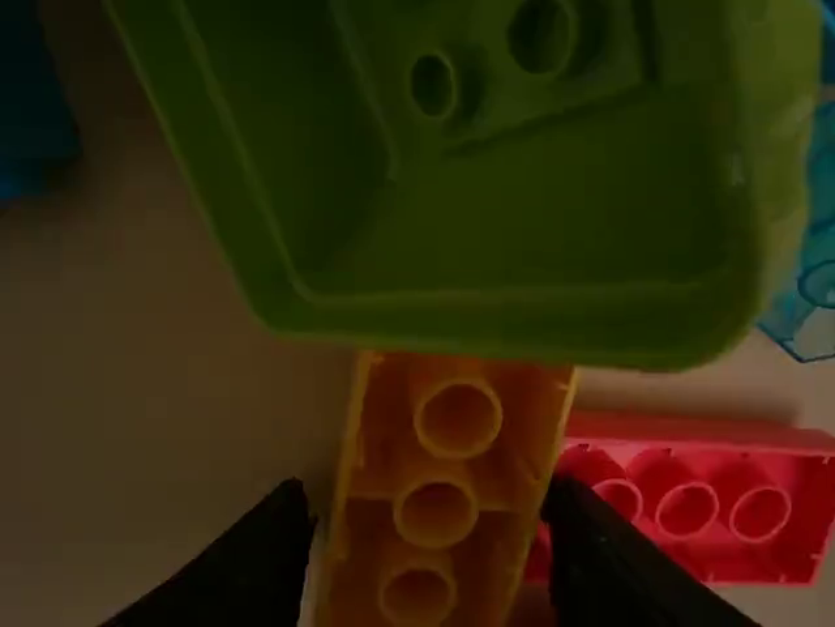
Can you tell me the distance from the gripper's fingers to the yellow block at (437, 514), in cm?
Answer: About 1.5cm
